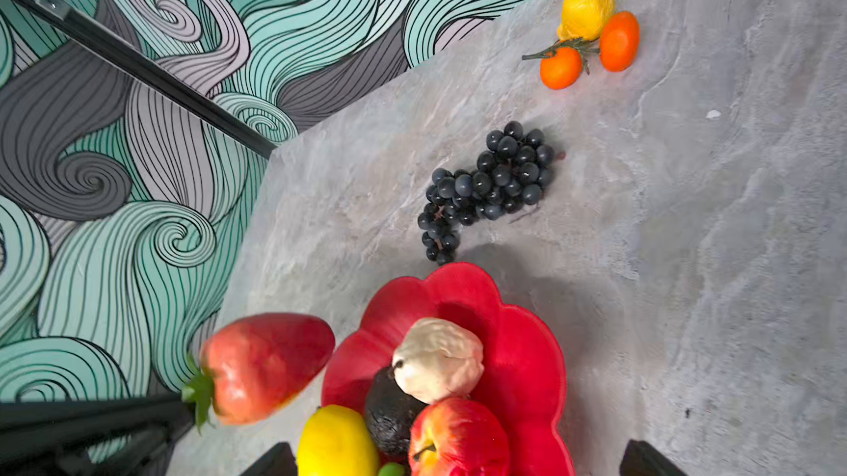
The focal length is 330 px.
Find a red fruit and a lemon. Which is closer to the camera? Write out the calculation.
Red fruit: pixel (459, 450), depth ≈ 21.6 cm
Lemon: pixel (337, 454), depth ≈ 26.7 cm
Depths: 21.6 < 26.7
Closer to the camera: red fruit
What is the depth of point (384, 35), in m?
0.536
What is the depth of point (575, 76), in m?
0.343
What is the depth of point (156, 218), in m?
0.628
